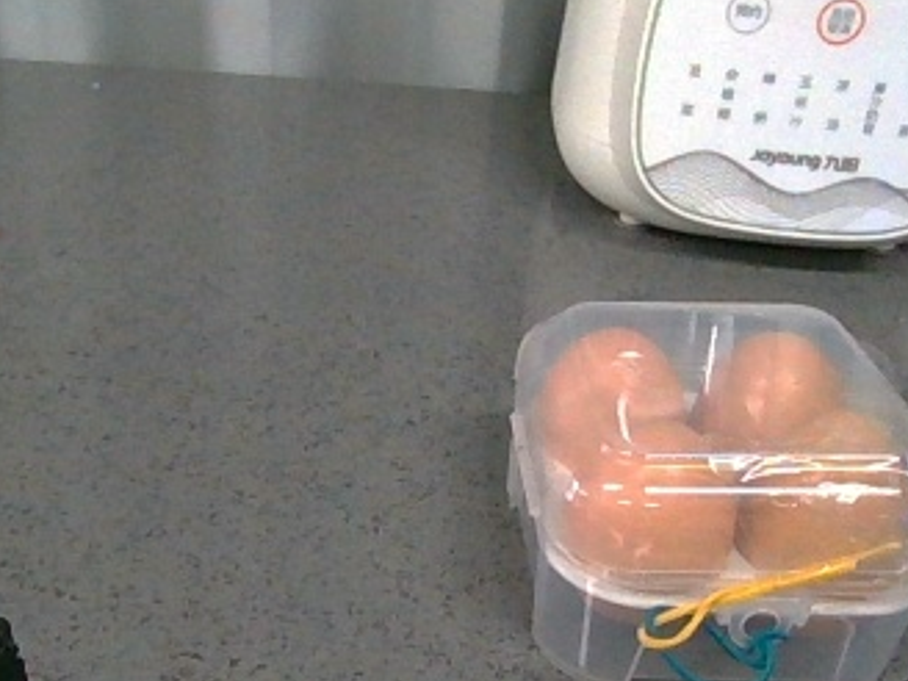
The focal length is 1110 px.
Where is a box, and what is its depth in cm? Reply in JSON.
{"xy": [729, 491], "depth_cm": 25.6}
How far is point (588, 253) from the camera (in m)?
0.511
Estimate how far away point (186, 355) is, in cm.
41.2
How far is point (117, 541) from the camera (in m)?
0.317
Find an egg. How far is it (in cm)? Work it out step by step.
Pixel: (649, 505)
Edge pixels: (563, 498), (734, 498)
Size in the image = 734 − 563 = 171 px
Real size ≈ 3.9 cm
Distance from the camera = focal length × real size ÷ size in the image = 1110 × 3.9 ÷ 171 = 25.3 cm
